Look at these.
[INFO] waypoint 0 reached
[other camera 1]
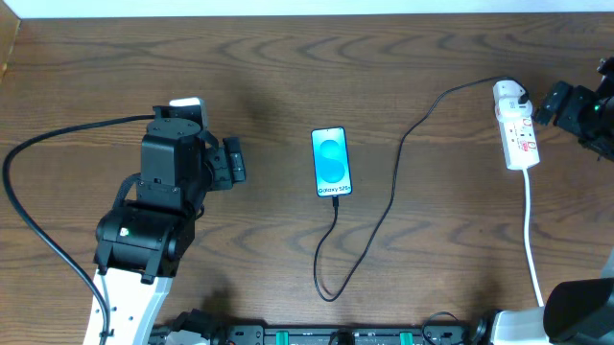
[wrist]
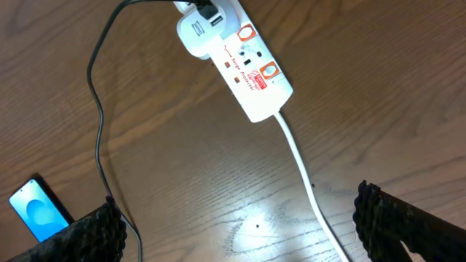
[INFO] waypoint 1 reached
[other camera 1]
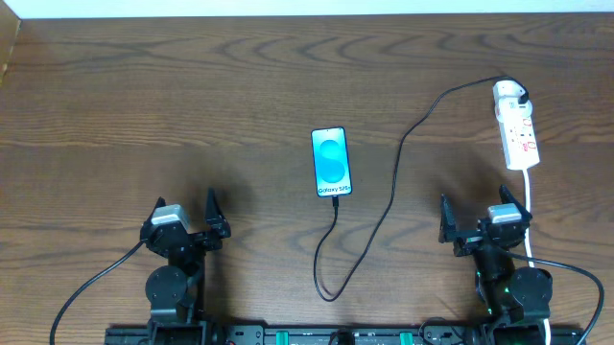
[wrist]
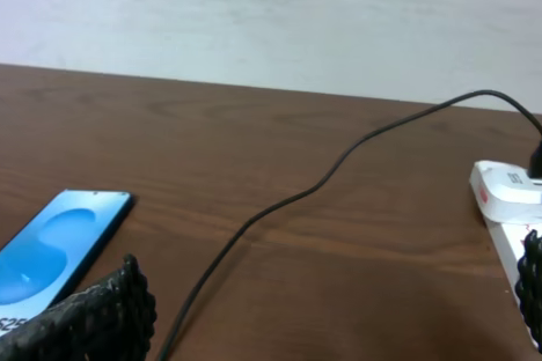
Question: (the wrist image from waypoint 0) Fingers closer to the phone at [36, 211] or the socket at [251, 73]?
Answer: The socket.

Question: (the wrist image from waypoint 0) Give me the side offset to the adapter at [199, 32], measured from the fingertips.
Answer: 35 millimeters to the left.

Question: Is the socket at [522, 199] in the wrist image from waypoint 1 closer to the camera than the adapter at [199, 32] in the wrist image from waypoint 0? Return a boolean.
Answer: False

